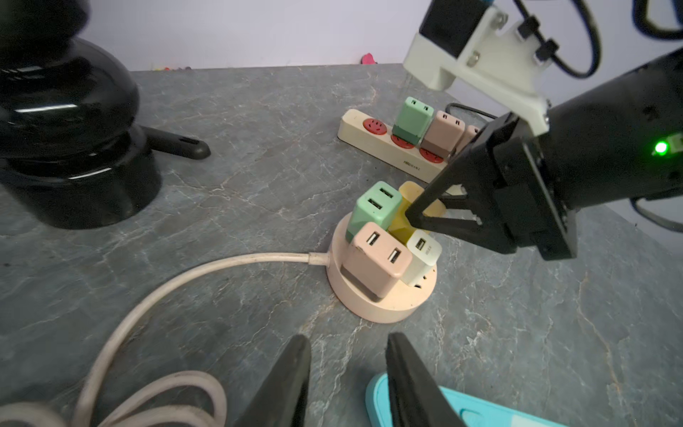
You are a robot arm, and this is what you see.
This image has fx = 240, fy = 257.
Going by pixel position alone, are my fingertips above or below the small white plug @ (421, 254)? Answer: below
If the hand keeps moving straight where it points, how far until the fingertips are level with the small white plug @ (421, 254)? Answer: about 8.3 cm
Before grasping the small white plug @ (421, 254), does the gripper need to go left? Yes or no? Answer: no
